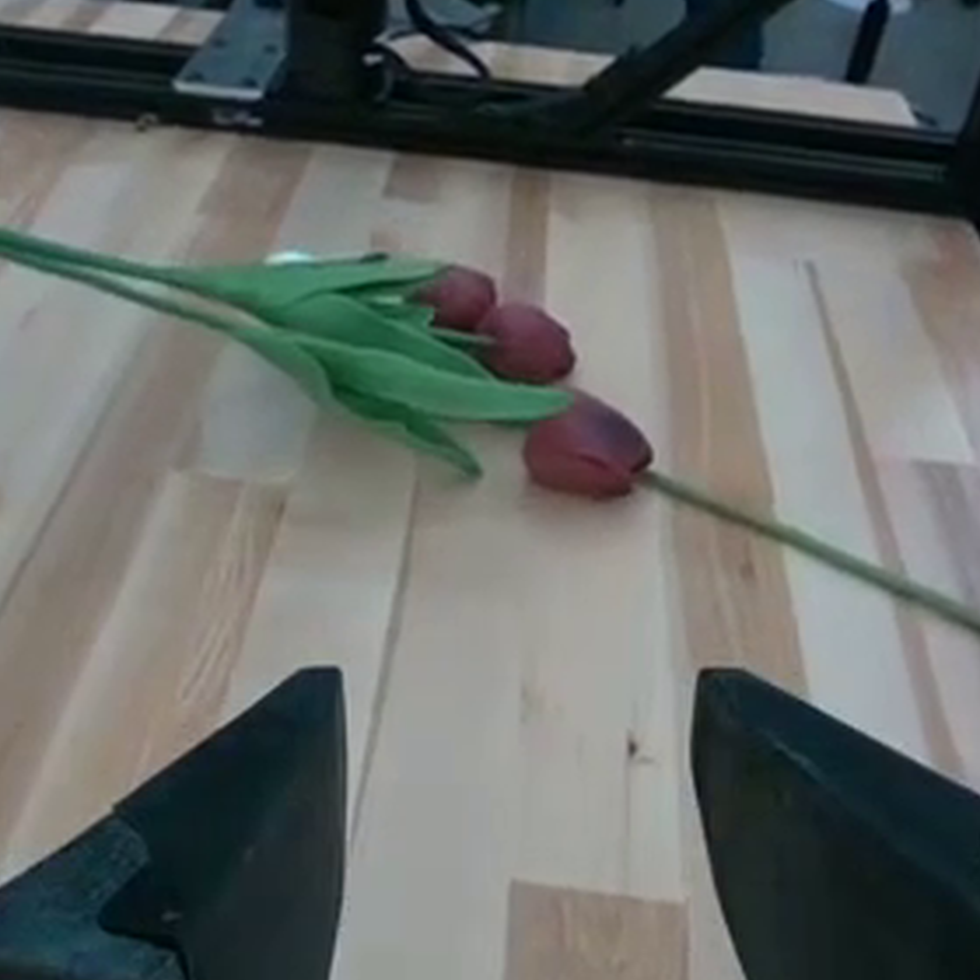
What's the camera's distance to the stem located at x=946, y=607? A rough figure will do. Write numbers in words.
Thirty-nine centimetres
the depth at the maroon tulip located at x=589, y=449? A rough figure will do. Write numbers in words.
Forty-two centimetres
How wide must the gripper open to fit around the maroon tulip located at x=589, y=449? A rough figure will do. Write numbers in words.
Four centimetres
